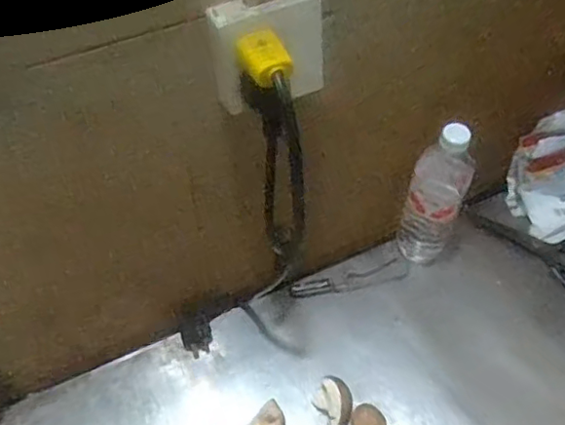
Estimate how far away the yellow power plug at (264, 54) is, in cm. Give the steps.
Opposite edges: (242, 35), (272, 86)
Actual span ≈ 4.6 cm
Span in pixels = √((272 - 242)² + (86 - 35)²) = 59 px
Focal length ≈ 600 px
Depth = focal length · actual span / span in pixels = 600 · 4.6 / 59 = 46.8 cm
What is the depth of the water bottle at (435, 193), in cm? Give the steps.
Opposite edges: (462, 123), (410, 262)
Actual span ≈ 18.7 cm
Span in pixels = √((462 - 410)² + (262 - 123)²) = 148 px
Depth = focal length · actual span / span in pixels = 600 · 18.7 / 148 = 75.8 cm
